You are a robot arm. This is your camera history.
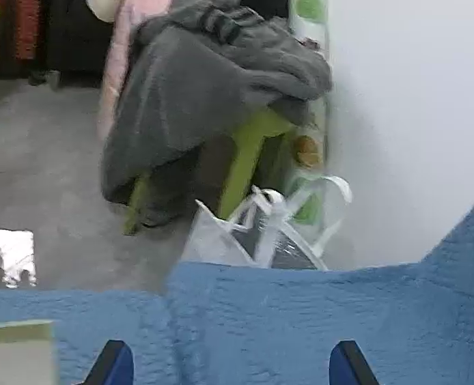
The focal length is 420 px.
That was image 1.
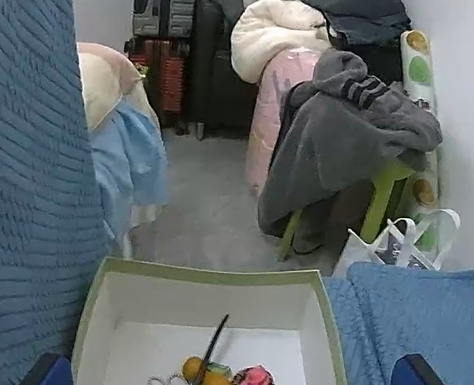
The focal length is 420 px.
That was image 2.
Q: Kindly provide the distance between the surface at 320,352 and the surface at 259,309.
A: Just about 9.5 centimetres.
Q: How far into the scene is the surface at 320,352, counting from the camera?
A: Roughly 41.6 centimetres from the viewpoint.
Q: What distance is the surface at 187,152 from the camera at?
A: The camera is 175.4 centimetres from the surface at 187,152.
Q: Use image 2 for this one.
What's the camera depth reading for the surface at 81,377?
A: 33.2 centimetres or so.
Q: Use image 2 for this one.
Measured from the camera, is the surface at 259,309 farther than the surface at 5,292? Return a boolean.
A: True
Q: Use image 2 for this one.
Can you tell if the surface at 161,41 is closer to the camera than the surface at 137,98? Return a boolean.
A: False
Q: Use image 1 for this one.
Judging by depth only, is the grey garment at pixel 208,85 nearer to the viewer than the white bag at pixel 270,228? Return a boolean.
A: False
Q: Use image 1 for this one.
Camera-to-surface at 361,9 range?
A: I'd say 87.2 centimetres.
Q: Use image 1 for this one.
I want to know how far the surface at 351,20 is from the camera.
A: Approximately 90.7 centimetres.
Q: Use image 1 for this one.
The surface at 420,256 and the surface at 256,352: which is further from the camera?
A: The surface at 420,256 is deeper.
